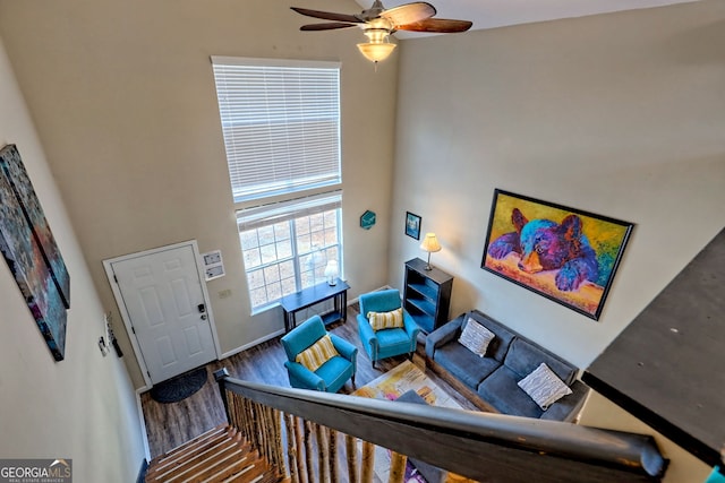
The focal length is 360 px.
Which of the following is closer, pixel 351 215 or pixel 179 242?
pixel 179 242

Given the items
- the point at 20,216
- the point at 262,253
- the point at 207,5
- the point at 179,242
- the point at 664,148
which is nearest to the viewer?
the point at 20,216

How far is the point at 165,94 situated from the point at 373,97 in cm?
281

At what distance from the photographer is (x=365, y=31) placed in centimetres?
244

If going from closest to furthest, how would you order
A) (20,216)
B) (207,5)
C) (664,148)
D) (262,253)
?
(20,216)
(664,148)
(207,5)
(262,253)

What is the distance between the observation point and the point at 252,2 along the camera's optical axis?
13.2 ft

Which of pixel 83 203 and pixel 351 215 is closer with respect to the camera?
pixel 83 203

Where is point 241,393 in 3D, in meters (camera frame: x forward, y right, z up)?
(2.30, -0.78, -0.98)

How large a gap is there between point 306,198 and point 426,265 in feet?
7.25

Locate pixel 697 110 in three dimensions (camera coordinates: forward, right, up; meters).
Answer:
(2.97, 2.78, 1.09)

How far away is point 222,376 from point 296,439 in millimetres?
1521

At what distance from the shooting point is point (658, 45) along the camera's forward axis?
3.05 metres

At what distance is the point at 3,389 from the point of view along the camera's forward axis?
1313mm

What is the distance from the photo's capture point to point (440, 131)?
5.12 metres

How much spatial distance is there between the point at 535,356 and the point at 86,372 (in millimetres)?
4622

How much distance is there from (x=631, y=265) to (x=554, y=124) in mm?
1657

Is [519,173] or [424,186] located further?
[424,186]

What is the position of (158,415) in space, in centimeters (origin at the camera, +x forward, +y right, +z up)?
(455, -261, -222)

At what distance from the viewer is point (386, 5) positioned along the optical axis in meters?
4.34

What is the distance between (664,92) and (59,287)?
5002 millimetres

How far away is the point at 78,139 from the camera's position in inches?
139

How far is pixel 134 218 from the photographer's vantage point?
4.07 meters

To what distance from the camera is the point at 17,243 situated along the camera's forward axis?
1884 millimetres
